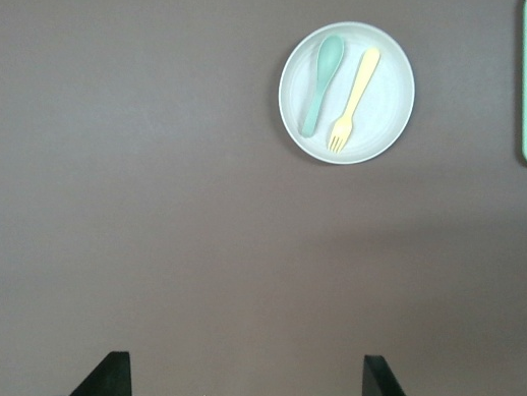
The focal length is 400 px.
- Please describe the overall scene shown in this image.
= The image shows a mostly empty grey-brown surface viewed from above, with a round white plate holding a green spoon and a yellow fork near the top. Two dark gripper tips are visible along the bottom edge. Part of a green object is just visible at the right edge.
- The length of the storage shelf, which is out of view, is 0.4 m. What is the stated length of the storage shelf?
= The stated length of the storage shelf is 0.4 m.
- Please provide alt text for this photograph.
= A green spoon and a yellow fork rest on a round white plate on a plain grey-brown surface.
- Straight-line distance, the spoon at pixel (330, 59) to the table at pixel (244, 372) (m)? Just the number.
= 0.535
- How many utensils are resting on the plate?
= There are two utensils resting on the plate.
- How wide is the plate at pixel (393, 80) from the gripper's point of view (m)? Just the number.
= 0.201
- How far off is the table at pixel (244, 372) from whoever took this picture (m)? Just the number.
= 0.700
